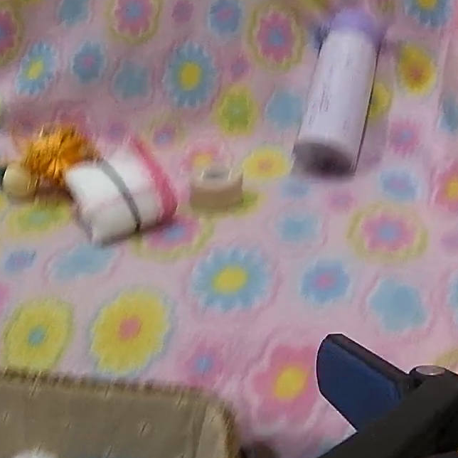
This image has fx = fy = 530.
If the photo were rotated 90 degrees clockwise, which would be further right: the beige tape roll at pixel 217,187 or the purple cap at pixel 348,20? The purple cap.
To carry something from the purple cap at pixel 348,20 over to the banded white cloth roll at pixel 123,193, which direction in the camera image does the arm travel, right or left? Left.
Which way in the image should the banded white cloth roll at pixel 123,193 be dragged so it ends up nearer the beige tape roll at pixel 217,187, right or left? Right.
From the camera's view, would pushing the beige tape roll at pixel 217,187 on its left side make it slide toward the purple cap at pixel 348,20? Yes.
